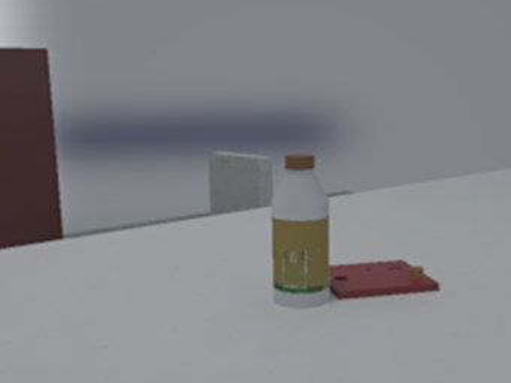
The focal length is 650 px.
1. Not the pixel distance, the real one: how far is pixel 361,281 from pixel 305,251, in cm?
9.6 centimetres
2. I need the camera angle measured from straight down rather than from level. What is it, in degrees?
81 deg
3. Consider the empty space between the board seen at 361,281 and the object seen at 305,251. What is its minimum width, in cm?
0.7 centimetres
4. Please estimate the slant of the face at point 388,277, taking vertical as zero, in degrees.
90 deg
